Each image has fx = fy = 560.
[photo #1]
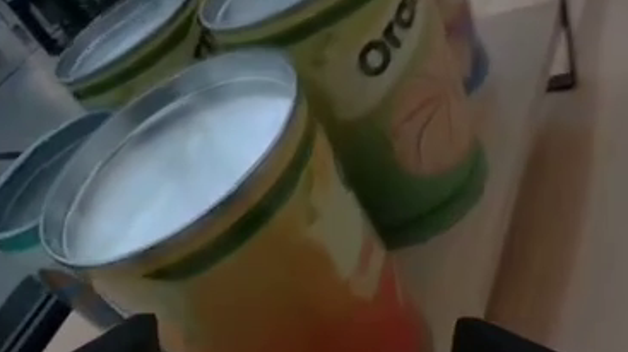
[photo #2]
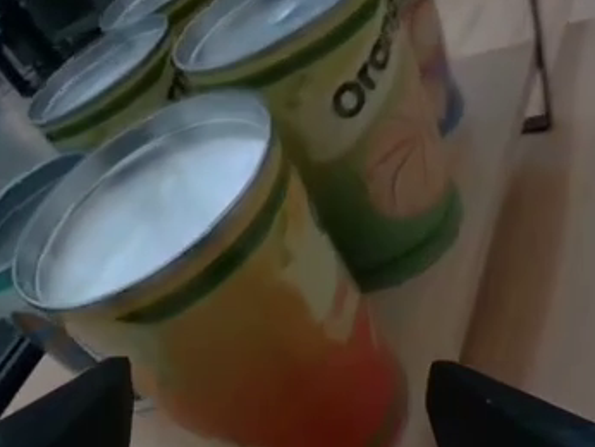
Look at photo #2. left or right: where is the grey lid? Left
